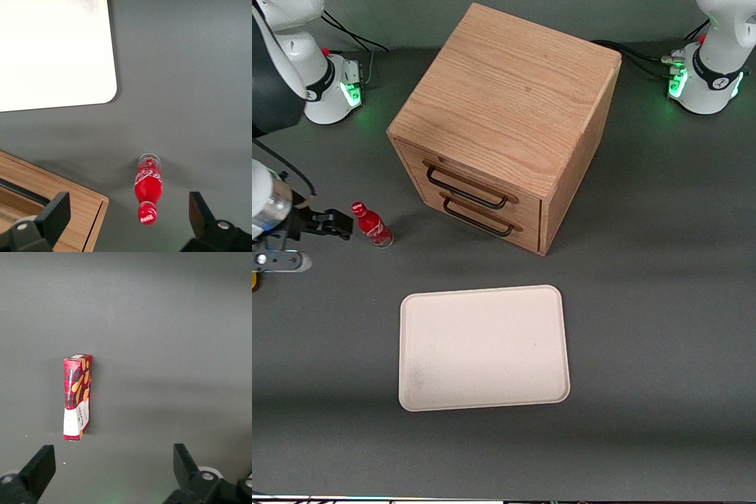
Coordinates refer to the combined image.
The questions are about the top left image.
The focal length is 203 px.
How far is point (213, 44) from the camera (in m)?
0.41
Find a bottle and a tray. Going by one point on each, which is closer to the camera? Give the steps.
Bottle: at (148, 187), depth ≈ 35.0 cm
Tray: at (37, 53), depth ≈ 42.3 cm
Depths: 35.0 < 42.3
Answer: bottle
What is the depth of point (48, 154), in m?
0.48
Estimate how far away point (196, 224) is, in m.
0.12
